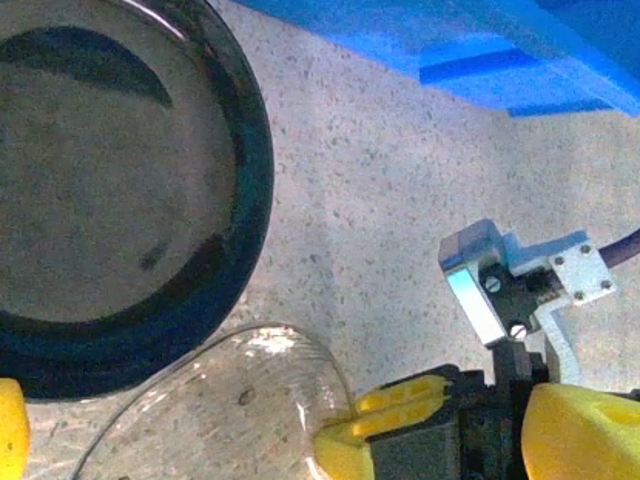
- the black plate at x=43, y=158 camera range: 19 cm
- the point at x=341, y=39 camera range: 28 cm
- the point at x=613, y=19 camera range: 35 cm
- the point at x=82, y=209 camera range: 20 cm
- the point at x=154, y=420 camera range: 23 cm
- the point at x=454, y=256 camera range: 23 cm
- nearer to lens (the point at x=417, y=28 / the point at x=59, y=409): the point at x=59, y=409
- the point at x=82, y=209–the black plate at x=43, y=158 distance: 2 cm
